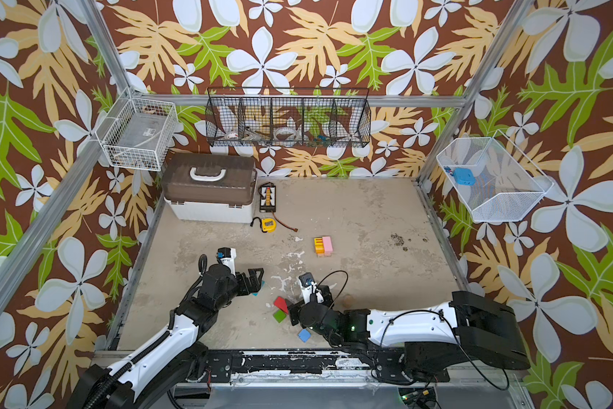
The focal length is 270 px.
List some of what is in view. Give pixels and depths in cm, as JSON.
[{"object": "brown lid tool box", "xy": [210, 197], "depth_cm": 97.3}, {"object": "red black cable", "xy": [294, 229], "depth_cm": 105.1}, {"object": "black orange battery charger", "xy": [267, 196], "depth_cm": 114.2}, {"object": "yellow tape measure", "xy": [269, 225], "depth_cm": 104.4}]
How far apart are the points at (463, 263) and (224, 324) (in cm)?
88.6
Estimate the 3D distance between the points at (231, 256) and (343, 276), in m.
0.407
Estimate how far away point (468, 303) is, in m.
0.456
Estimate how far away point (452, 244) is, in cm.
106.6
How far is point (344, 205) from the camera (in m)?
1.129
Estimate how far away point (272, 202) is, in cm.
112.4
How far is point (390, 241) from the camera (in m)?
1.025
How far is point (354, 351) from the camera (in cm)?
59.1
